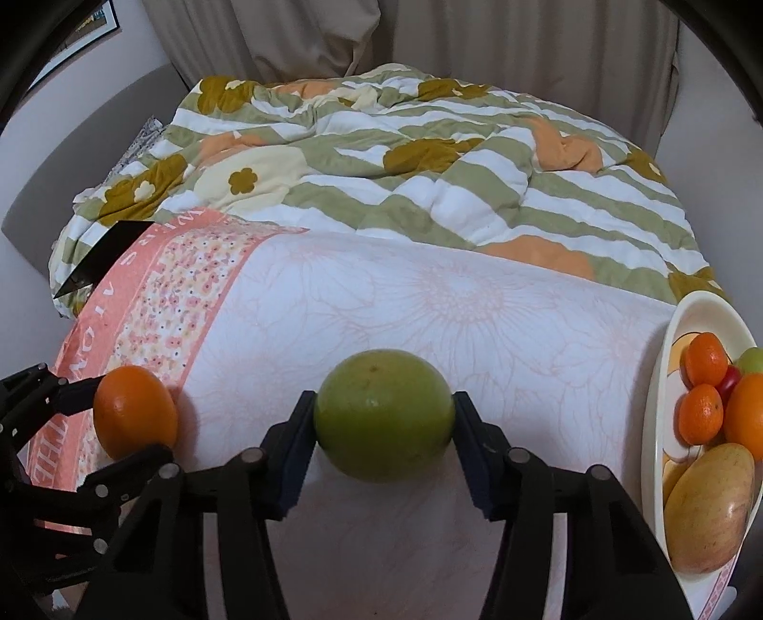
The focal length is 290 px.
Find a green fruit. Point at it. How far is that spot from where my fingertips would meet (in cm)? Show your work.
Where the fingertips would meet: pixel (384, 406), depth ≈ 12.9 cm
Green fruit: pixel (385, 414), depth ≈ 8.7 cm
Ahead = object depth − fingertip depth = 8.7 − 12.9 = -4.2 cm
Right of the fingertips ≈ 0.0 cm
Down from the fingertips ≈ -0.9 cm
Total distance = √(ahead² + right² + down²) = √((-4.2)² + 0.0² + (-0.9)²) = 4.3 cm
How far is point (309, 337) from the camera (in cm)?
15.7
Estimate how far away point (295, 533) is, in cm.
11.1
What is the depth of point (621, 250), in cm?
32.9
